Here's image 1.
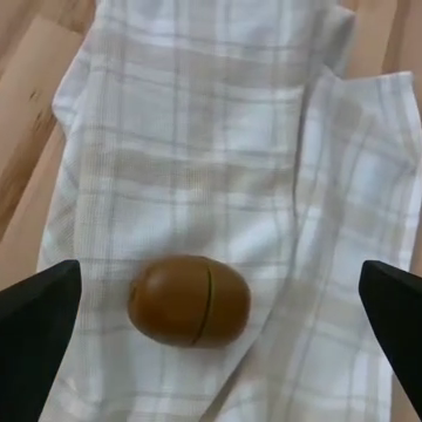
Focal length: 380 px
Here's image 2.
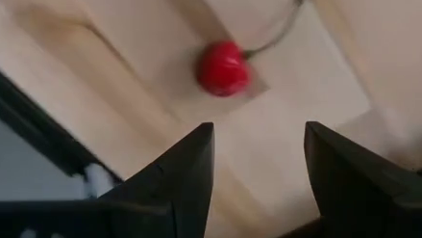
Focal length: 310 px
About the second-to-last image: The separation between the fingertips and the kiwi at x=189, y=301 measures eight centimetres.
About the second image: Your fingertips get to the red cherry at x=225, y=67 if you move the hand one centimetre left, two centimetres up and two centimetres forward.
